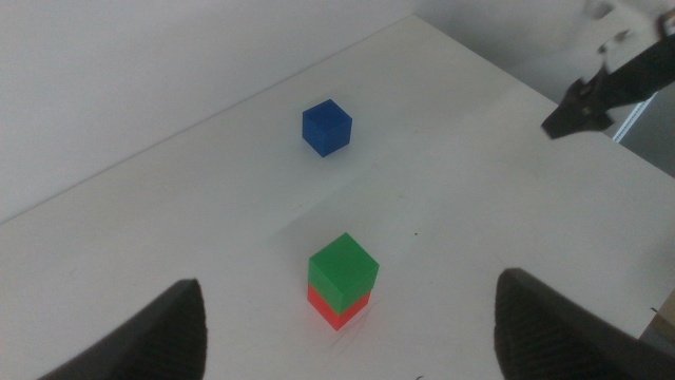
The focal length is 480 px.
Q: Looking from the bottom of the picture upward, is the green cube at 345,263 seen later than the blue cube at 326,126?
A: No
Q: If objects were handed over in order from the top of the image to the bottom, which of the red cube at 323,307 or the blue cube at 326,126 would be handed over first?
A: The blue cube
